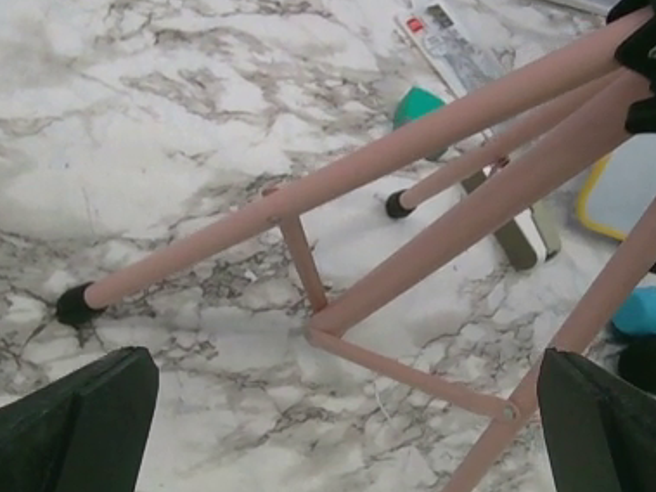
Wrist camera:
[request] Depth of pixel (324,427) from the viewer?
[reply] 16.2 in
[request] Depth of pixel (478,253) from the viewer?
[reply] 21.1 in
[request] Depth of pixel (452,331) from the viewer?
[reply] 19.2 in
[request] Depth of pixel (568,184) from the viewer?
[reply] 24.7 in
